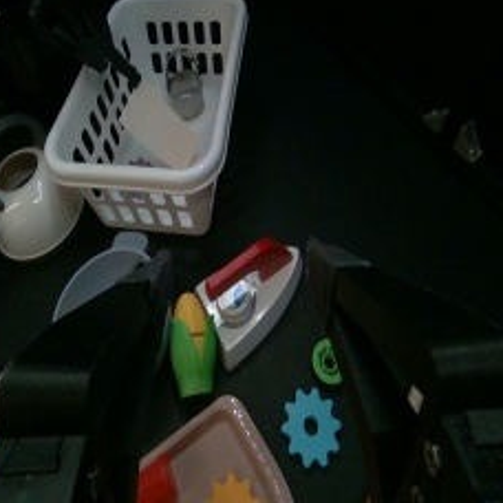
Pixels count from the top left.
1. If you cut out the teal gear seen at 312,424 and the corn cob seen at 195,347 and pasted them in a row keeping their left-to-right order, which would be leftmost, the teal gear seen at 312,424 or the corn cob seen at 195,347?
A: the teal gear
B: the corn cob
B
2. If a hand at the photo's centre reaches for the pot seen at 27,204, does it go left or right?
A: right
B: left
B
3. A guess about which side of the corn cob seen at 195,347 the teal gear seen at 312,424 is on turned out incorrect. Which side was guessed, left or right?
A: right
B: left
B
